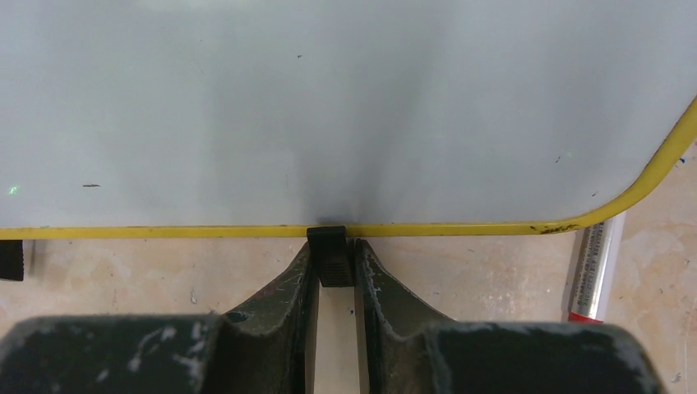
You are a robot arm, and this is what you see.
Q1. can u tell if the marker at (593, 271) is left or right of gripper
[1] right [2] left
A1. [1]

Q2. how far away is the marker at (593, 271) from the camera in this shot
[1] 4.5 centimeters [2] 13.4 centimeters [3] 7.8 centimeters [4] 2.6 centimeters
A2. [2]

